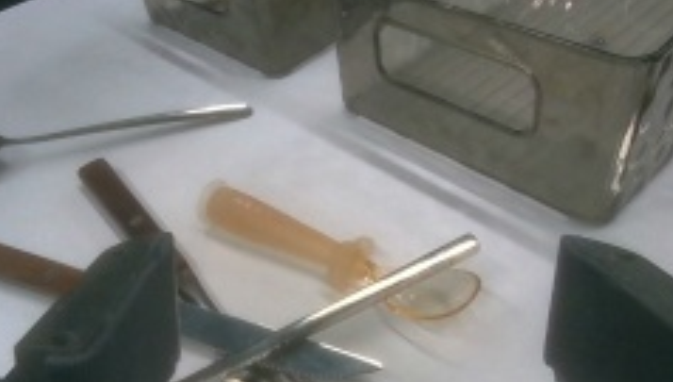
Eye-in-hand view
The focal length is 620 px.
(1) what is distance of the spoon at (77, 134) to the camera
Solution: Approximately 342 millimetres.
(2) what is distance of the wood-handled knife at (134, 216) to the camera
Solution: Approximately 276 millimetres.
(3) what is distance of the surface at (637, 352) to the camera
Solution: Approximately 76 millimetres.
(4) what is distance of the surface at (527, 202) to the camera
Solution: Approximately 268 millimetres.
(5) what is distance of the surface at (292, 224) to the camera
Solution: Approximately 257 millimetres.
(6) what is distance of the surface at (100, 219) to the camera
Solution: Approximately 291 millimetres.
